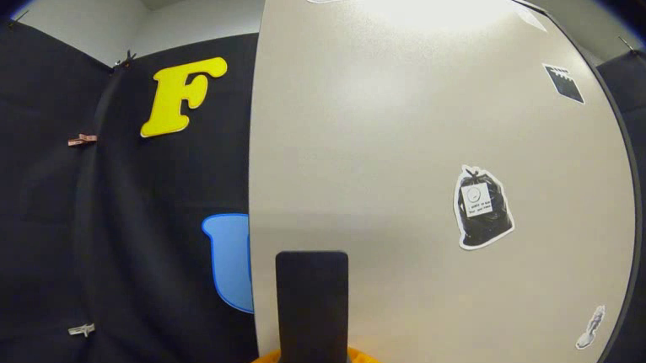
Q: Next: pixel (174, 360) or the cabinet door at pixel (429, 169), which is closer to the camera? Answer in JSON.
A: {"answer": "cabinet door at pixel (429, 169)"}
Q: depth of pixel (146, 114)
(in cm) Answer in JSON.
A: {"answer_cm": 69.0}
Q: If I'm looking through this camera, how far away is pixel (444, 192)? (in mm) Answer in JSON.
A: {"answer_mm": 149}
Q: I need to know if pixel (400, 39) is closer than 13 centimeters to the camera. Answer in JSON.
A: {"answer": false}
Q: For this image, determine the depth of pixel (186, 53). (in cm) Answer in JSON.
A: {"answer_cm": 73.7}
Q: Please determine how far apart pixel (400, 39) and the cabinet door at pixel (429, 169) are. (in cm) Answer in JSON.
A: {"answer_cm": 12.4}
